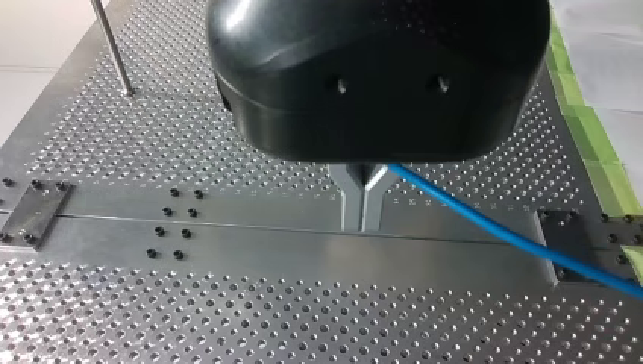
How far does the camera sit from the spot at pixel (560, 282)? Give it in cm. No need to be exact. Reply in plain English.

The spot at pixel (560, 282) sits about 50 centimeters away.

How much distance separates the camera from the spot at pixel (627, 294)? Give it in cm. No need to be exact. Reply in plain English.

50 centimeters or so.

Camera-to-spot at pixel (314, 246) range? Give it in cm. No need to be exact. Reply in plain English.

The camera is 53 centimeters from the spot at pixel (314, 246).

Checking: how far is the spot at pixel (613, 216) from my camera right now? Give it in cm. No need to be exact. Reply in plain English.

About 57 centimeters from the camera.

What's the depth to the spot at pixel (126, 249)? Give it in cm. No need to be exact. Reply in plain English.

About 52 centimeters.

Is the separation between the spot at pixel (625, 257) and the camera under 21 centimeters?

No.

